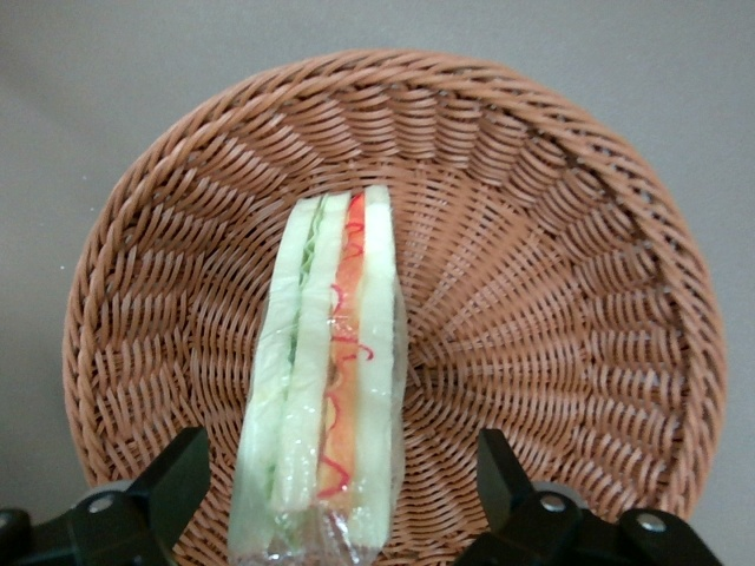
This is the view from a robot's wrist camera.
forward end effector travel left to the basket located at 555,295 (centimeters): 7.6
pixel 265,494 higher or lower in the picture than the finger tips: lower
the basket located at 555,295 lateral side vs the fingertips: right
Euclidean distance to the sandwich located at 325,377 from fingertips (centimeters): 2.5
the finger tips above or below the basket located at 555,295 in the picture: below
